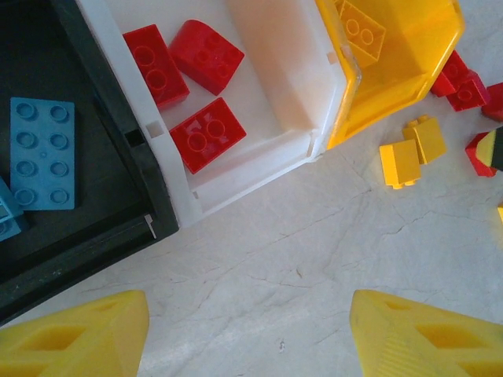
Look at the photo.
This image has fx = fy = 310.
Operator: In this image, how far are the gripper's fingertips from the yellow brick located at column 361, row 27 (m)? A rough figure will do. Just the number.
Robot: 0.26
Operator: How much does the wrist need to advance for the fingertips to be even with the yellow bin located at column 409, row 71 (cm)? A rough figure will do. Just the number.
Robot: 21
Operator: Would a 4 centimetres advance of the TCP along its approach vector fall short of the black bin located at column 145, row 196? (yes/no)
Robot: yes
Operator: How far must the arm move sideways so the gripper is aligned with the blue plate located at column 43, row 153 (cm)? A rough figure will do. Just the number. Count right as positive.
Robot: -12
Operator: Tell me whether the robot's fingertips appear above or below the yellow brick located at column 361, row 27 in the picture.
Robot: below
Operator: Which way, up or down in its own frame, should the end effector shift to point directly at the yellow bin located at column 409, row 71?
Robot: up
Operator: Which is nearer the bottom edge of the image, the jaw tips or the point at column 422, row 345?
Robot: the point at column 422, row 345
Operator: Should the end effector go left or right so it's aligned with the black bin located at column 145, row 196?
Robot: left
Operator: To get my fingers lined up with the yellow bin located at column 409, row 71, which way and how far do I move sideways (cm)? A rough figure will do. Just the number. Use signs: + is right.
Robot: +14
